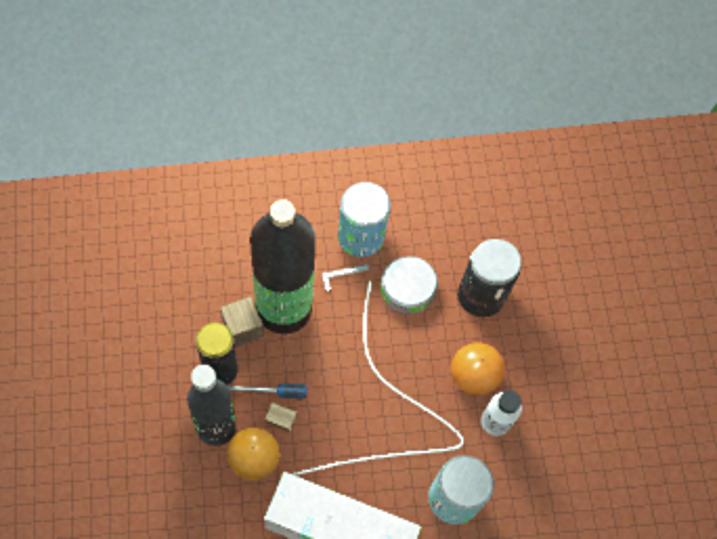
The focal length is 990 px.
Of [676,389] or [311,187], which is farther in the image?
[311,187]

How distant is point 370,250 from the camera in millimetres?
1558

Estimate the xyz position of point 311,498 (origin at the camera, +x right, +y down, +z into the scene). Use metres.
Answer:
(-0.063, 0.312, 1.337)

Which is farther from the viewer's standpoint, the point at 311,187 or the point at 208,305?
the point at 311,187

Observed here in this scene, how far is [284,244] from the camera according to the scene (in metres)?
1.281

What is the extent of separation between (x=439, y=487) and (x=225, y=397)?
310 millimetres

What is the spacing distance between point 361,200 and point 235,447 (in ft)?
1.353

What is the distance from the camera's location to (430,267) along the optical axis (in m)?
1.539

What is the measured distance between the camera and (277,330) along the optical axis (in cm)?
150.2

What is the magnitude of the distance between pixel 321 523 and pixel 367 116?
1.675 metres

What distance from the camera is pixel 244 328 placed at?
4.793 ft

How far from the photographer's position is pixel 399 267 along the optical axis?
5.038 ft

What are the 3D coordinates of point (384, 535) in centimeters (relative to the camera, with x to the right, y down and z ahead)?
(3.7, 35.8, 132.2)

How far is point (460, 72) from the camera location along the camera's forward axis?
288.9 cm

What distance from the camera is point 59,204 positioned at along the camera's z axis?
5.207 feet

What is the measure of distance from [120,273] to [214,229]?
0.547ft
